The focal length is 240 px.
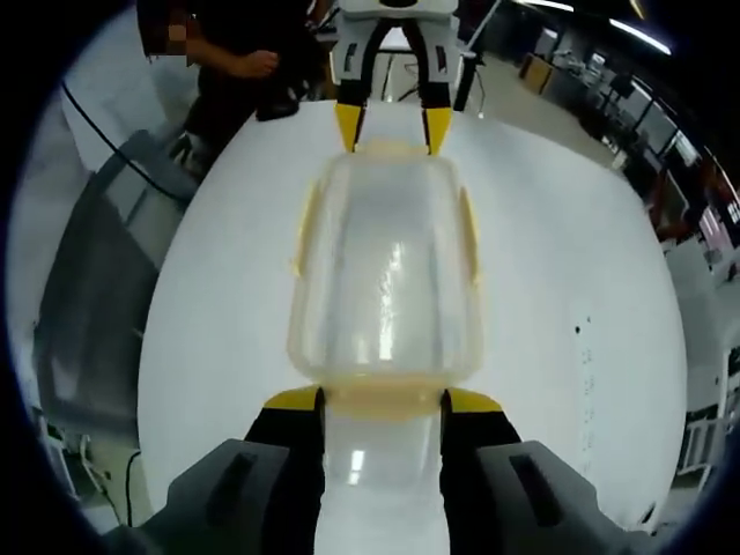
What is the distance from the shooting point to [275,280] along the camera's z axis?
0.249 m

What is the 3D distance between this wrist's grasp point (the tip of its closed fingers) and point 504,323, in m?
0.172

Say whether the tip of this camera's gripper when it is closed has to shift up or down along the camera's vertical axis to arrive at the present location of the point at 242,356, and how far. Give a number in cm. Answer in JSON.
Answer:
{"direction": "down", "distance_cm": 2.1}

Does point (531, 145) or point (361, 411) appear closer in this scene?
point (361, 411)

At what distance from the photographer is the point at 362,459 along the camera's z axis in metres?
0.182

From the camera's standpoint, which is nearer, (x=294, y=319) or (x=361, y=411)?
(x=361, y=411)

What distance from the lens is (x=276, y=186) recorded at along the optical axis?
30.6 cm

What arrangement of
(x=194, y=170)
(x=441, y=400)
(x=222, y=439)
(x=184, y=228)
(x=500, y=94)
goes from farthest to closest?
(x=500, y=94)
(x=194, y=170)
(x=184, y=228)
(x=222, y=439)
(x=441, y=400)

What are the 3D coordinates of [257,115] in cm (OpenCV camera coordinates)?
(-26.3, -35.9, 38.9)

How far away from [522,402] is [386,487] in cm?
16.3

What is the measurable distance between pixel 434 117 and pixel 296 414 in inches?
8.29

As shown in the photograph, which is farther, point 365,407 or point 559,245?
point 559,245

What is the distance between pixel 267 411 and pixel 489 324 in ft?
0.753

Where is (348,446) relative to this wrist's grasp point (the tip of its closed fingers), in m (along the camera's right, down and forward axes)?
(-0.039, 0.096, 0.058)

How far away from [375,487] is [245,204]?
371 millimetres

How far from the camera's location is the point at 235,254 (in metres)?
0.259

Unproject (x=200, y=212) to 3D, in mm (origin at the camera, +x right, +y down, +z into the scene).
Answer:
(-268, -104, 285)

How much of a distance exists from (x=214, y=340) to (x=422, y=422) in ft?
0.752

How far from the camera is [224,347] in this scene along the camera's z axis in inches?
8.43

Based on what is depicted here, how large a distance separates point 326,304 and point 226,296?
13.8 centimetres

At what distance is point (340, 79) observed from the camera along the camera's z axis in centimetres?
14.2

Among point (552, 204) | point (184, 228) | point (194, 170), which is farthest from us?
point (194, 170)

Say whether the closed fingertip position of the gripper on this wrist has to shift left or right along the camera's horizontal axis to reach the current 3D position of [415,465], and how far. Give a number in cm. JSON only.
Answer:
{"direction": "right", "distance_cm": 2.3}

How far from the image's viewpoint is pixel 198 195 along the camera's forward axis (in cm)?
30.0

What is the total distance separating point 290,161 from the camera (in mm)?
330

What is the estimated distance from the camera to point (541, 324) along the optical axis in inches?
9.61

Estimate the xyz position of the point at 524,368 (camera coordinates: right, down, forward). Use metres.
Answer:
(0.158, 0.095, 0.222)
